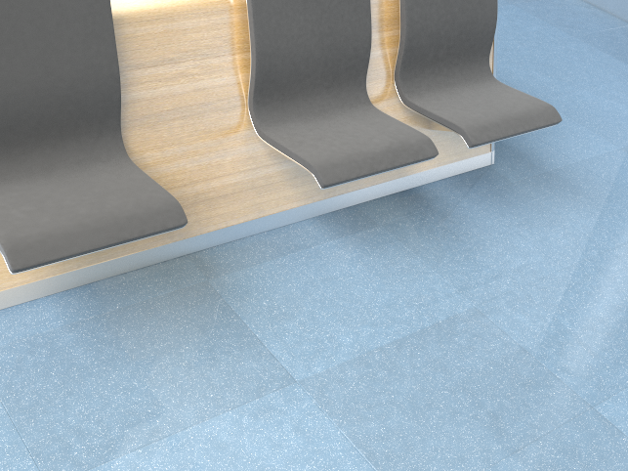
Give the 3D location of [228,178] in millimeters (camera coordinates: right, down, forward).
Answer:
(-286, -190, 2869)

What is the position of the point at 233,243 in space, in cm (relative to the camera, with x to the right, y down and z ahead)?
(-27, 3, 293)

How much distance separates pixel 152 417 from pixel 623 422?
1361mm

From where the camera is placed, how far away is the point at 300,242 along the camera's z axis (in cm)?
300

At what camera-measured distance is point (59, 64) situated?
2340 millimetres

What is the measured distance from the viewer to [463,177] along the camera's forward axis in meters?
3.56

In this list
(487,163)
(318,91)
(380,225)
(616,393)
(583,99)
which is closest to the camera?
(616,393)

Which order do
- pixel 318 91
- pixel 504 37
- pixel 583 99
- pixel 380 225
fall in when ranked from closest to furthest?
pixel 318 91, pixel 380 225, pixel 583 99, pixel 504 37

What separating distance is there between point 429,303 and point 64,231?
4.07ft

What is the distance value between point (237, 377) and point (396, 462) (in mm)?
493

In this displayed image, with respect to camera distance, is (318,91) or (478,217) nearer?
(318,91)

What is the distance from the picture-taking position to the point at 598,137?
4075 mm

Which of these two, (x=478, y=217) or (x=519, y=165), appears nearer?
(x=478, y=217)

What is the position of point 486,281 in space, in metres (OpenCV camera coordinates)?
(0.59, 0.16, 3.01)

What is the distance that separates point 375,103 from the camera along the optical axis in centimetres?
319

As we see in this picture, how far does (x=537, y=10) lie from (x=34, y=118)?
3.86 m

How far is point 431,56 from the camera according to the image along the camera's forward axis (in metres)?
3.24

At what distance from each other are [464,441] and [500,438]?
4.4 inches

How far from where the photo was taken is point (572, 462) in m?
2.41

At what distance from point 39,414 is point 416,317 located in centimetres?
120

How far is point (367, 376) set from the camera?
253 centimetres

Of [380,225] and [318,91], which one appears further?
[380,225]

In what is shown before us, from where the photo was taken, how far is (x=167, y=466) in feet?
7.06
